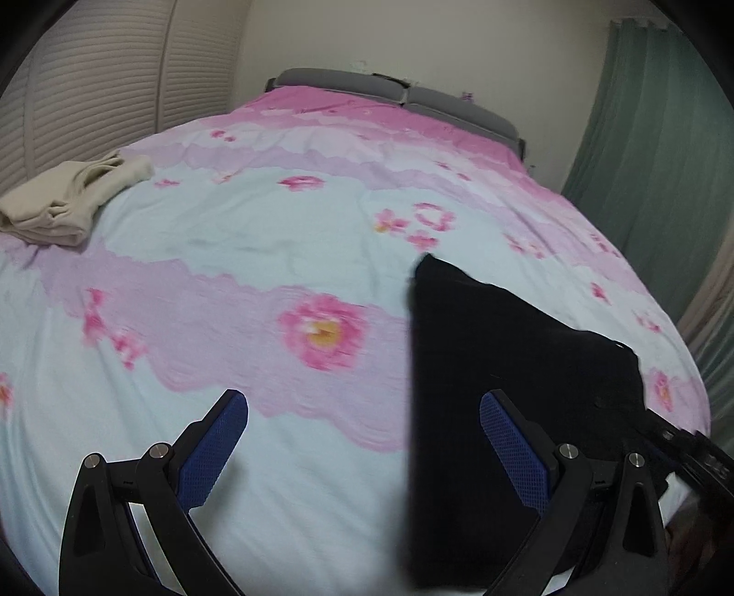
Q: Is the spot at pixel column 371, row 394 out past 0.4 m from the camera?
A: No.
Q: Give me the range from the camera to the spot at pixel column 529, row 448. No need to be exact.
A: About 0.07 m.
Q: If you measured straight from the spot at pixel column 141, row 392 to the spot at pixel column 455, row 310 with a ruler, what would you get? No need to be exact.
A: About 0.26 m.
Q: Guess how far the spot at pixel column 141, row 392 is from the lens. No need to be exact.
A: About 0.14 m.
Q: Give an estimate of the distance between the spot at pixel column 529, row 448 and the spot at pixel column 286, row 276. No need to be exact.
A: About 0.25 m.
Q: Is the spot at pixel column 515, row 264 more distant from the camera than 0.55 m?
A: No.
